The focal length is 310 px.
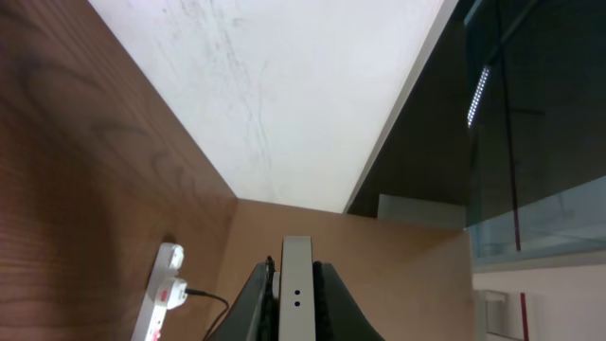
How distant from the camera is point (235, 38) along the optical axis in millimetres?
345

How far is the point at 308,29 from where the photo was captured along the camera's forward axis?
319 mm

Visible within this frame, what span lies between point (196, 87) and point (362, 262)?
28.91 inches

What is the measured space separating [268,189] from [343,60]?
60.8 cm

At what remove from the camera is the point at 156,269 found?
1.796 feet

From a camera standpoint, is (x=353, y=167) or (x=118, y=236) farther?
(x=353, y=167)

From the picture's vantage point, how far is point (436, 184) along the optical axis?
2.619 ft

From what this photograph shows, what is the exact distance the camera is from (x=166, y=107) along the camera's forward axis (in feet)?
1.683

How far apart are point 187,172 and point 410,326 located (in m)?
0.749

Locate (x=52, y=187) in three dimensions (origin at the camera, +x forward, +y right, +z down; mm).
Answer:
(315, -262, 17)

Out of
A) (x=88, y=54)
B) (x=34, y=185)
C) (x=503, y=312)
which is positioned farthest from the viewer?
(x=503, y=312)

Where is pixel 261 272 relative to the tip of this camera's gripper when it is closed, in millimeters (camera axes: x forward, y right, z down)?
(-11, -11, -6)

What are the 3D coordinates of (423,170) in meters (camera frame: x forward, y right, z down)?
(0.731, 0.282, 0.000)

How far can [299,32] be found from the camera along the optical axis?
1.060 ft

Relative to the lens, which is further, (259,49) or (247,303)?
(259,49)

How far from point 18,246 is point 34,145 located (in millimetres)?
97

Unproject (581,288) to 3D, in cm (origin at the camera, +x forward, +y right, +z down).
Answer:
(199.6, 181.3, 77.0)

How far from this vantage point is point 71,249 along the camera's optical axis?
353 mm

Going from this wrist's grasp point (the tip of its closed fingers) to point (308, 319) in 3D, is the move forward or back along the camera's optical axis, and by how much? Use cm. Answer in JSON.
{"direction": "back", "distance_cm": 2.2}

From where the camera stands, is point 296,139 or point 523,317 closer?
point 296,139

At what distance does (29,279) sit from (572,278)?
2.767 m

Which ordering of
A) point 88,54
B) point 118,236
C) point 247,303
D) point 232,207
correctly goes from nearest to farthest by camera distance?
point 247,303, point 88,54, point 118,236, point 232,207

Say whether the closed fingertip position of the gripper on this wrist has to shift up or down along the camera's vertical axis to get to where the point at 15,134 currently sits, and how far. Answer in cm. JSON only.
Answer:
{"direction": "up", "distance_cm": 6.6}

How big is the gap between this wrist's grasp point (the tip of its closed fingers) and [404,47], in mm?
297

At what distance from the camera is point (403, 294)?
3.012 ft

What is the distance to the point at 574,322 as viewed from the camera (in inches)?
80.43

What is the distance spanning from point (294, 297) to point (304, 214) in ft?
3.126
